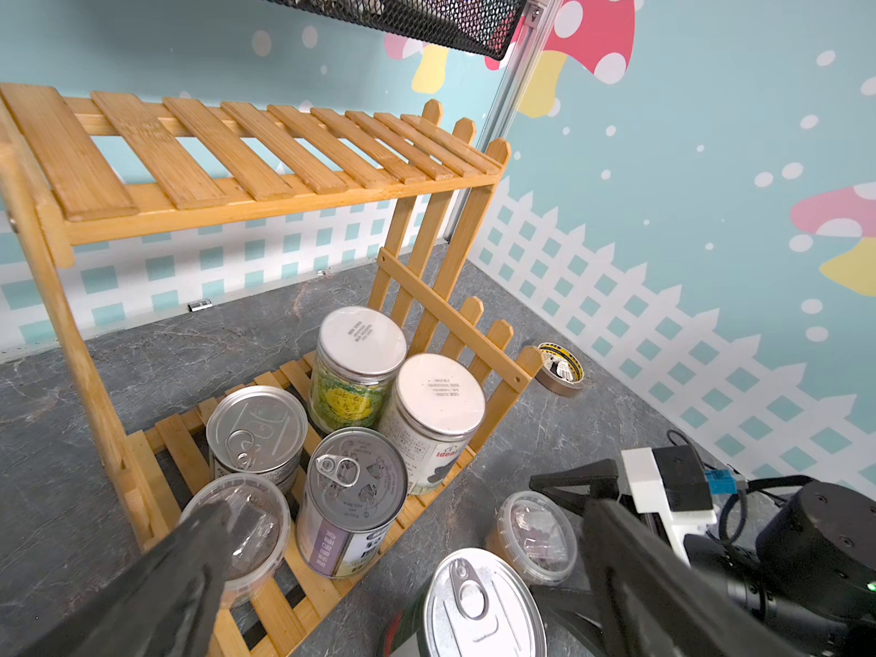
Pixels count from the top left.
Question: Current distance from fingertips to the white-lidded jar at pixel [361, 345] in m?
Answer: 0.249

Question: Which way, and how far, should the hand shift sideways to be centered on the tin can at pixel [354, 496] in m?
Answer: 0.033 to the left

Question: Along the approach direction, how far must the gripper still advance to reach the tin can at pixel [354, 496] in m?
Answer: 0.115

